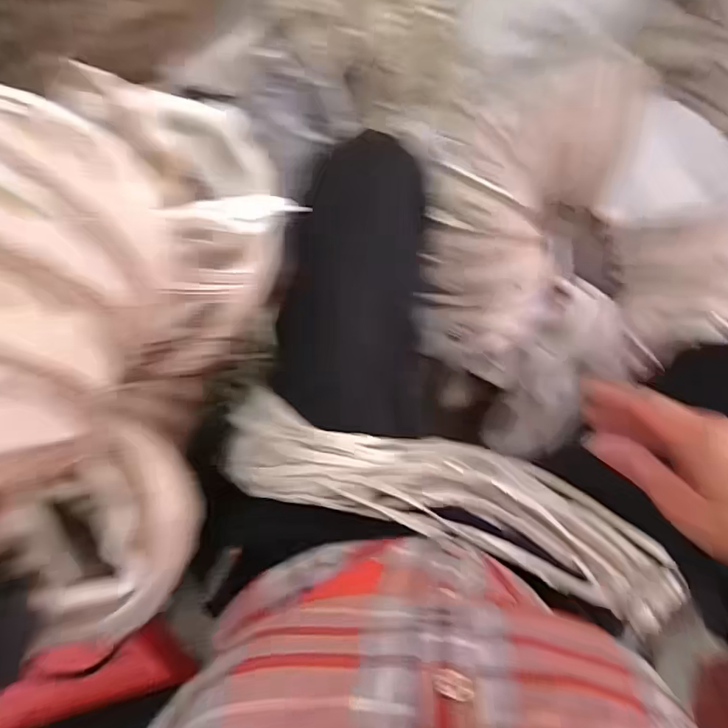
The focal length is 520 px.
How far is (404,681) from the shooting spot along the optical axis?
0.21 metres

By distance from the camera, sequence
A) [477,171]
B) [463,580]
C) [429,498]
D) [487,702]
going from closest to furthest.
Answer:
[487,702]
[463,580]
[429,498]
[477,171]

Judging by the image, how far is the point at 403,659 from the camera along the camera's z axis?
0.729 ft

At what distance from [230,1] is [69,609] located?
63.1 centimetres

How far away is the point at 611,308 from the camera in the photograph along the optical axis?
612 millimetres

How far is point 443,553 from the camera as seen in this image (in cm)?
35.2

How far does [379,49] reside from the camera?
690 mm

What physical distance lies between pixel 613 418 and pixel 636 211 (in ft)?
1.42

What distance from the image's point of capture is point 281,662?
22.3cm

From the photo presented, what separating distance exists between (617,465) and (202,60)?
57.8 cm

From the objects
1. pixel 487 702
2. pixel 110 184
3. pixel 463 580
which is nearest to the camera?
pixel 487 702

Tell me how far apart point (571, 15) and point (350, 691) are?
2.841 feet

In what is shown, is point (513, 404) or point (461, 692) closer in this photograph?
point (461, 692)

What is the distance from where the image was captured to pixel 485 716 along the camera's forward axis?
0.663 feet

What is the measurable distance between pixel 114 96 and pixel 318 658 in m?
0.31

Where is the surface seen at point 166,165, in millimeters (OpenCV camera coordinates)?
(-121, -122, 316)

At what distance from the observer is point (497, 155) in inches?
22.51

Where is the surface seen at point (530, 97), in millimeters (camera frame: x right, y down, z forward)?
(190, -303, 588)

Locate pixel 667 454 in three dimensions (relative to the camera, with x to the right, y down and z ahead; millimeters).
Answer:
(176, 52, 299)

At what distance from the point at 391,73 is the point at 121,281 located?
0.61m

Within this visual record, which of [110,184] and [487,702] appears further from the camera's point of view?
[110,184]

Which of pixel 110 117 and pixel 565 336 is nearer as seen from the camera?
pixel 110 117

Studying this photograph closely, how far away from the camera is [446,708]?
0.20 meters
